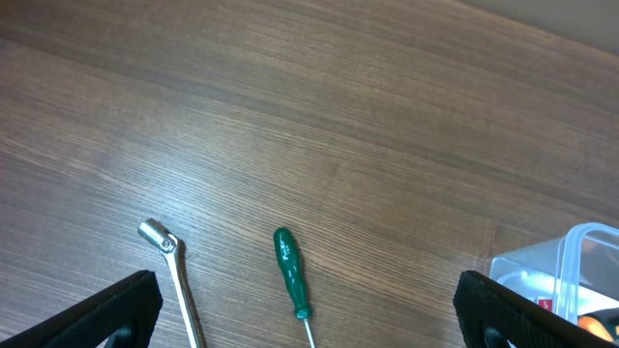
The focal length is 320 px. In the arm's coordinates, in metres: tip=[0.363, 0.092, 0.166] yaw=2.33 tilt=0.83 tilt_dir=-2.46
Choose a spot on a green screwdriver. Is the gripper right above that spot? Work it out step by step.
Green screwdriver: at (288, 256)
Spot straight below the gripper: (289, 292)
Gap right in the picture ~ -0.002 m
Gap up in the picture ~ 0.027 m
Picture right, in the arm's axes = (cos(yaw), sin(yaw)) = (cos(2.33), sin(2.33)) = (-0.688, 0.725)
Picture up, in the arm's axes = (-sin(yaw), cos(yaw)) = (-0.725, -0.688)
Move = gap right * picture right + gap up * picture up = -0.002 * (-0.688, 0.725) + 0.027 * (-0.725, -0.688) = (-0.018, -0.020) m
Target = tip + move = (0.363, 0.092) + (-0.018, -0.020) = (0.345, 0.072) m
Distance to move = sqrt((-0.018)**2 + (-0.020)**2) = 0.027 m
Lined up (within 0.02 m)? 0.027 >= 0.02, so no
